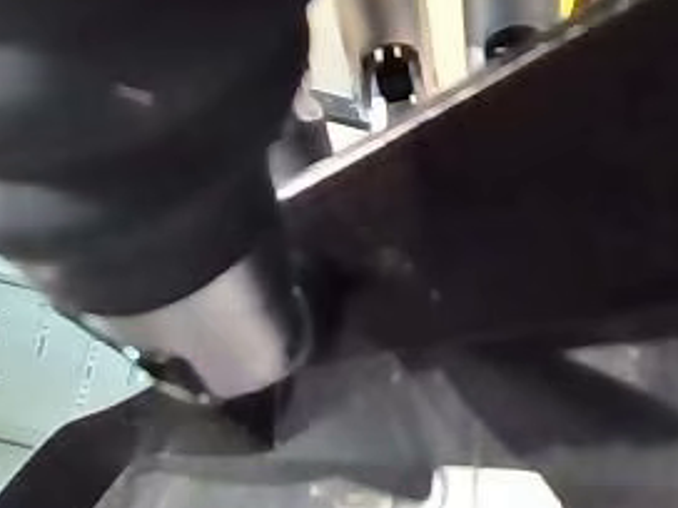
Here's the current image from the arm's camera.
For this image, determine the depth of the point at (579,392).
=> roughly 10.7 cm
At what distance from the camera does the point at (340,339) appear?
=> roughly 12.8 cm
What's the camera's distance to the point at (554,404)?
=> roughly 10.9 cm
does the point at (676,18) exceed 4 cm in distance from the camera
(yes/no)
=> yes
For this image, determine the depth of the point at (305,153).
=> roughly 13.0 cm
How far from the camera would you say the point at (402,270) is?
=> roughly 11.3 cm
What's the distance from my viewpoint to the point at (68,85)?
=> roughly 6.6 cm
